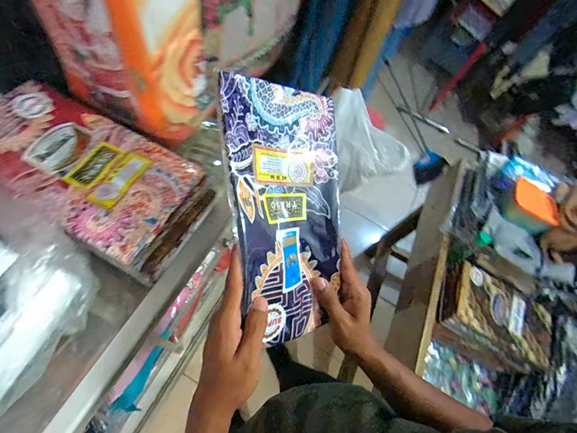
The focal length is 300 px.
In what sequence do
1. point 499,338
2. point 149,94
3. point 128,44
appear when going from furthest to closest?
1. point 499,338
2. point 149,94
3. point 128,44

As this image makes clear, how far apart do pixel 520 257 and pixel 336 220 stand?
720 millimetres

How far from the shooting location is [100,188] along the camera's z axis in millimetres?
378

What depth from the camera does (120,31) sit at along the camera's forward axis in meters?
0.33

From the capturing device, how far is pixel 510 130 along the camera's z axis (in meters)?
2.39

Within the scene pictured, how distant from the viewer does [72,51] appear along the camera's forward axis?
0.38 meters

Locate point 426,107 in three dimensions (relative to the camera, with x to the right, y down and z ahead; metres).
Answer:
(0.964, -0.763, 2.246)

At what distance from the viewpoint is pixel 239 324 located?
0.952 ft

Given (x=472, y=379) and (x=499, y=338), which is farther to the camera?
(x=472, y=379)

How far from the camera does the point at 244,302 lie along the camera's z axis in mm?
295

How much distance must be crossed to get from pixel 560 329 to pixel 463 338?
0.32 meters

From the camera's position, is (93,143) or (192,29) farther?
(93,143)

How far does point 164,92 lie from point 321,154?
0.734 ft

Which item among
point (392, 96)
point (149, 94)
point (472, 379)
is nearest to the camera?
point (149, 94)

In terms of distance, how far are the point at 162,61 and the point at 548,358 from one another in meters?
1.19

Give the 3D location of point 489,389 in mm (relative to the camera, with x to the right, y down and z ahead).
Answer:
(584, 511, 904)

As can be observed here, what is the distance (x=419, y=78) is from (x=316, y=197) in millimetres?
2245

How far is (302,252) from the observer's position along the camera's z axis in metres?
0.40

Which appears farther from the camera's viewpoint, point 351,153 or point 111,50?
point 351,153

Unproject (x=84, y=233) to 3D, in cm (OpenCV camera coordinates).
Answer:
(-24.7, 2.1, 34.0)

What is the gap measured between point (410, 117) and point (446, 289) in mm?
1715

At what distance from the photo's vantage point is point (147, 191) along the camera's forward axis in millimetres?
387

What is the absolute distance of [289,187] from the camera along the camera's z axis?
1.230ft
